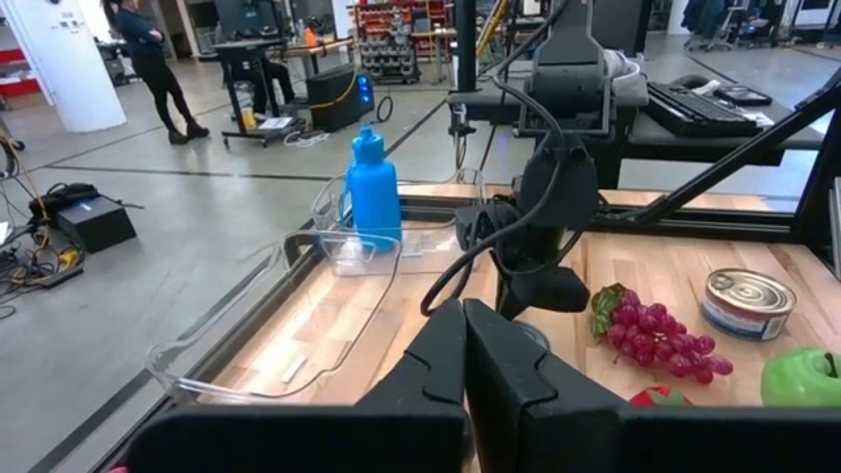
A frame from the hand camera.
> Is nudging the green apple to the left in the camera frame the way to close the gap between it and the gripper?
yes
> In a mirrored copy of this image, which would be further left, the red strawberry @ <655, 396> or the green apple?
the green apple
